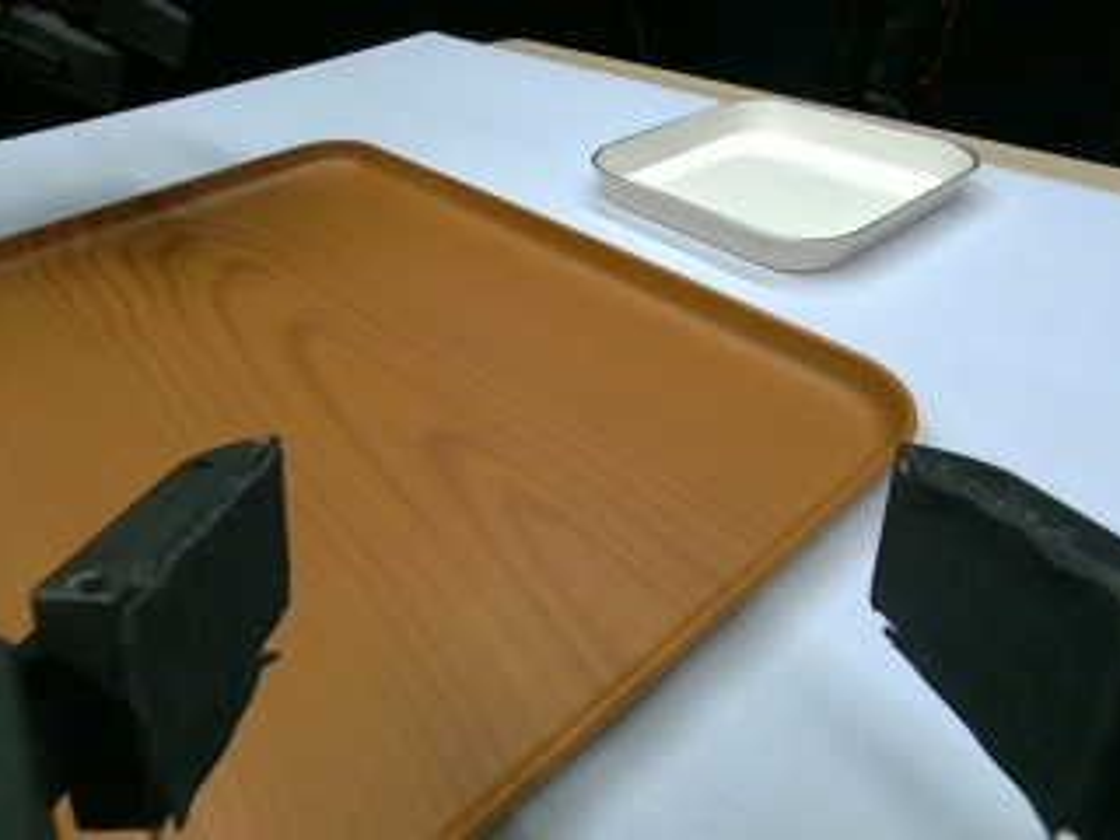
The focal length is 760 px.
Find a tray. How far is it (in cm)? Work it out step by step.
Pixel: (778, 180)
Opposite edges: (611, 144), (914, 216)
Apparent size = sqrt((914 - 611)**2 + (216 - 144)**2) = 311 px
Physical size ~ 15.4 cm
Distance = focal length * physical size / apparent size = 760 * 15.4 / 311 = 37.6 cm
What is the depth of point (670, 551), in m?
0.212
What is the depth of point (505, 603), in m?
0.204
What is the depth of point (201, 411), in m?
0.278
